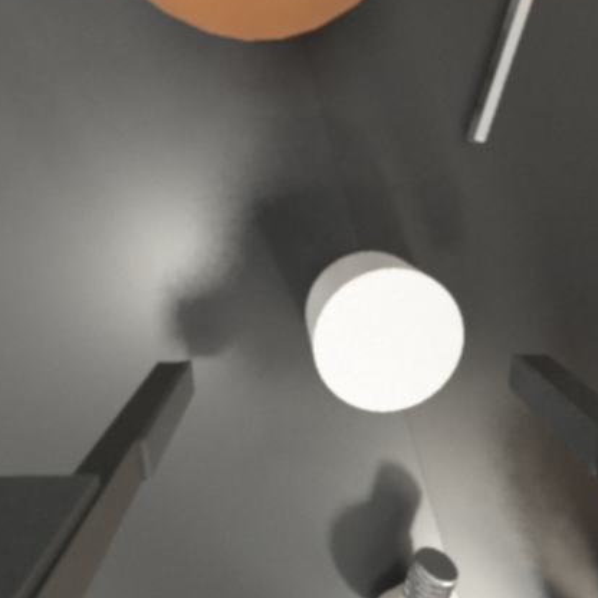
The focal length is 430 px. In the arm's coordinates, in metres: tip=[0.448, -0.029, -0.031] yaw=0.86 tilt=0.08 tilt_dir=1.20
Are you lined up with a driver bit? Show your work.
Driver bit: pixel (512, 30)
Where the gripper would land: (338, 344)
Offset right in the picture ≈ 0.042 m
Offset up in the picture ≈ 0.083 m
Picture right, in the arm's axes = (cos(yaw), sin(yaw)) = (cos(0.86), sin(0.86)) = (0.652, 0.758)
Picture up, in the arm's axes = (-sin(yaw), cos(yaw)) = (-0.758, 0.652)
Move = offset right * picture right + offset up * picture up = 0.042 * (0.652, 0.758) + 0.083 * (-0.758, 0.652) = (-0.036, 0.086) m
New position = tip + move = (0.448, -0.029) + (-0.036, 0.086) = (0.412, 0.057) m
Length of the move = sqrt((-0.036)^2 + 0.086^2) = 0.093 m
Lined up (within 0.02 m)? 0.093 >= 0.02, so no
